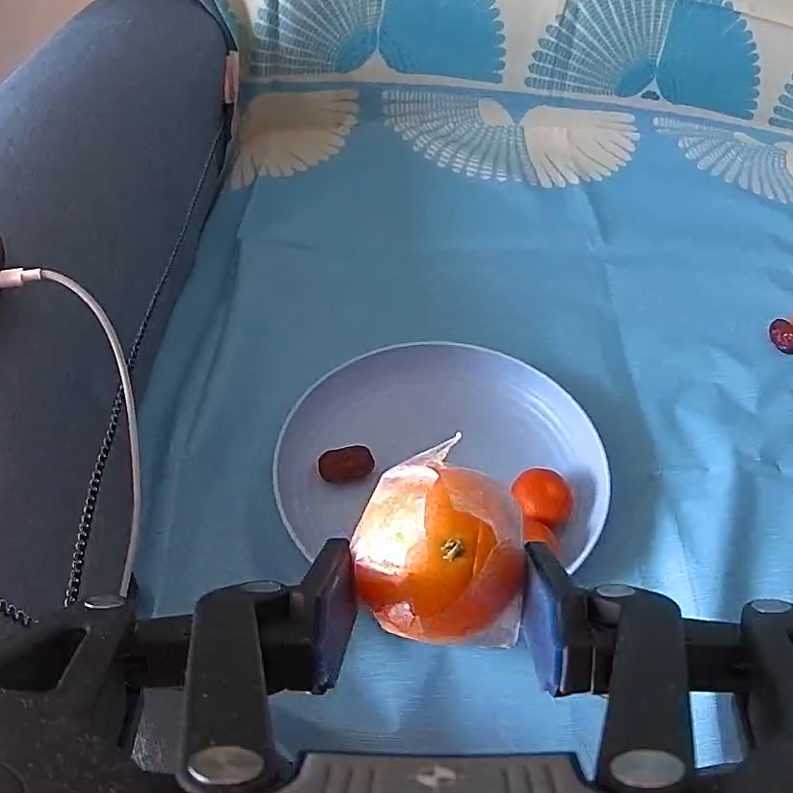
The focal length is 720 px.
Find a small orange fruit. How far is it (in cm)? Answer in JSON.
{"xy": [545, 498], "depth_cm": 40.4}
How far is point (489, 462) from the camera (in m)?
0.448
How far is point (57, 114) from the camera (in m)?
0.437
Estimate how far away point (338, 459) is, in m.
0.425
